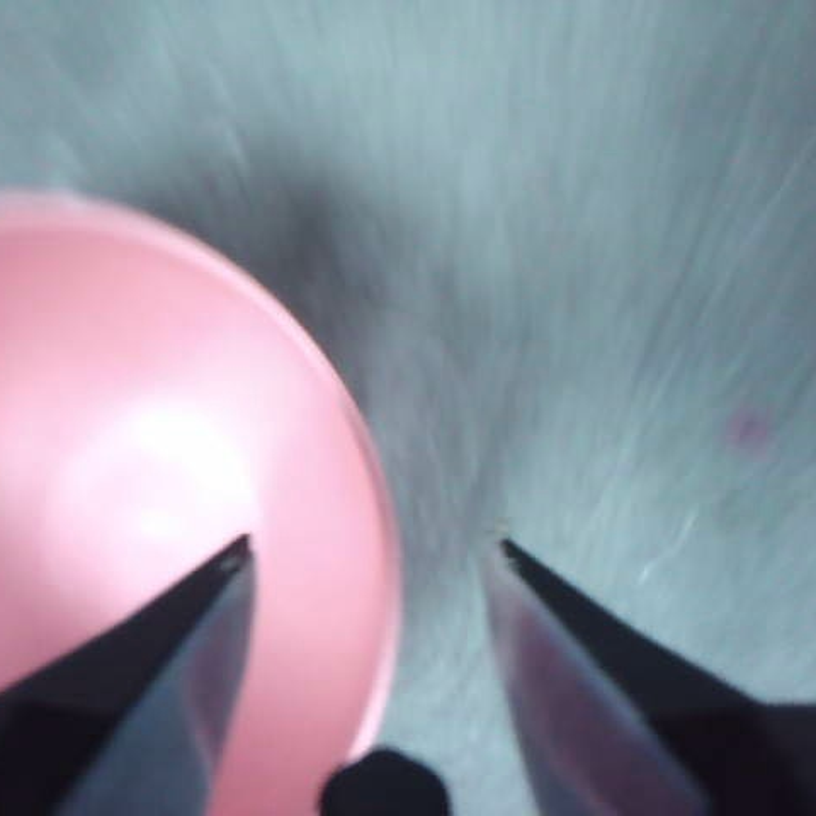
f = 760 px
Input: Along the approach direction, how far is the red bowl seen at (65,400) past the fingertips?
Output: ~0.084 meters
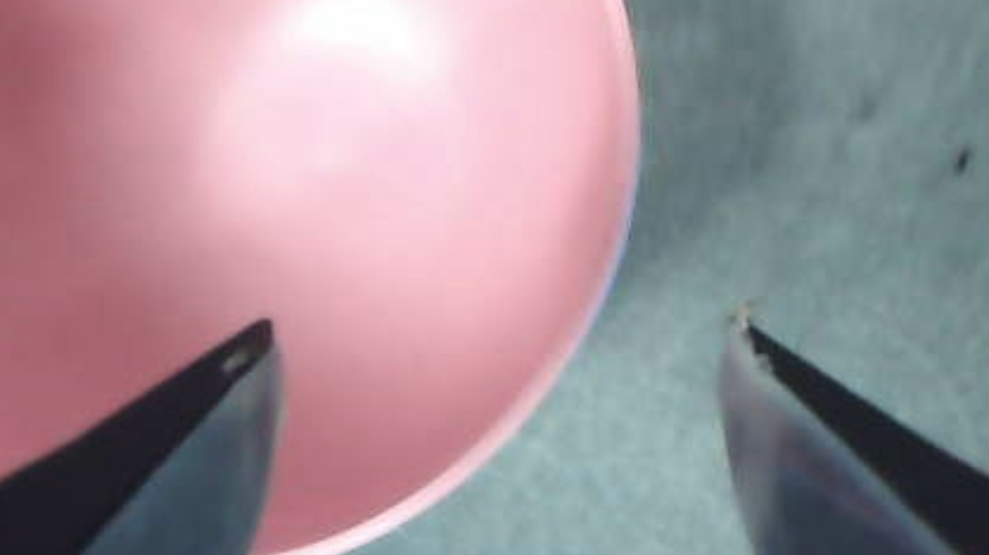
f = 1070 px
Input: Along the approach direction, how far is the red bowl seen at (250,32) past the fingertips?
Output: ~0.126 meters
